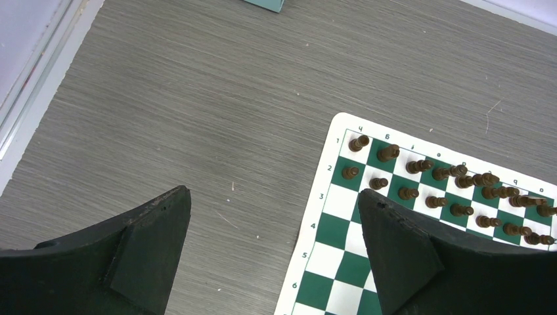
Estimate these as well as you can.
Prompt: Please tell me the depth of the spot at pixel [59, 189] as seen from the camera.
[1] 32.5 cm
[2] 49.5 cm
Response: [1]

Prompt: What distance separates the spot at pixel [263, 100] from the camera?
[1] 23.1 cm
[2] 36.4 cm
Response: [2]

Prompt: i need the depth for the spot at pixel [54, 93]
[1] 34.3 cm
[2] 68.5 cm
[3] 48.5 cm
[4] 24.3 cm
Response: [1]

Prompt: Please compute the straight-line distance between the spot at pixel [54, 93] and the spot at pixel [263, 100].
[1] 16.8 cm
[2] 11.1 cm
[3] 38.9 cm
[4] 25.6 cm
Response: [4]

Prompt: Is the separation between the spot at pixel [427, 121] and the camera under 60 cm?
[1] No
[2] Yes
Response: [2]

Prompt: depth of the spot at pixel [542, 22]
[1] 28.1 cm
[2] 41.8 cm
[3] 18.8 cm
[4] 62.3 cm
Response: [2]

